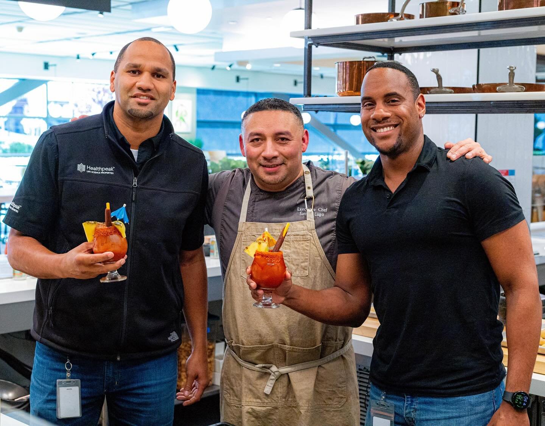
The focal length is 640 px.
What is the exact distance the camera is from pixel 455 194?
1.88 metres

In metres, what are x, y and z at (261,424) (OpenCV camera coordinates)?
(-0.04, 0.76, 2.29)

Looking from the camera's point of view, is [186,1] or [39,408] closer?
[39,408]

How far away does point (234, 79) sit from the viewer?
59.7ft

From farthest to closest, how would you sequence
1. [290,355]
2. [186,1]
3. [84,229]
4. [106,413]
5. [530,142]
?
[186,1] → [530,142] → [106,413] → [290,355] → [84,229]

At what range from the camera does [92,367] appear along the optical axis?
84.0 inches

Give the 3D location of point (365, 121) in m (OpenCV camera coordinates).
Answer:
(0.30, -0.29, 2.03)

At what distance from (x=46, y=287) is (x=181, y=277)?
1.51 ft

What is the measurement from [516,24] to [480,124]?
6.51 ft

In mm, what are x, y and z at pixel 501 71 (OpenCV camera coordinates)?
(1544, -955, 4320)

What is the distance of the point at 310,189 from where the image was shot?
2.32 metres

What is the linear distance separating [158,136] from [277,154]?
0.42 m

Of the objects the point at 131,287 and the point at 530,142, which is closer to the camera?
the point at 131,287

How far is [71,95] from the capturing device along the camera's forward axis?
15711 millimetres

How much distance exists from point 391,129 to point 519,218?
18.1 inches

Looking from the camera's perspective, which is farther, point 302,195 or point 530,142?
point 530,142

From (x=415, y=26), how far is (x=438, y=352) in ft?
4.91

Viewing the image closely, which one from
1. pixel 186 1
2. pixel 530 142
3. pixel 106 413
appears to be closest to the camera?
pixel 106 413

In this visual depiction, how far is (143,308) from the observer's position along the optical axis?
7.04 feet

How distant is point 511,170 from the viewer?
4.60 meters

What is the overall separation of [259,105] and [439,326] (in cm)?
99

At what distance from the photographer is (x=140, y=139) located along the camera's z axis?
2213 mm

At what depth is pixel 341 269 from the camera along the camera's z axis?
7.07 ft
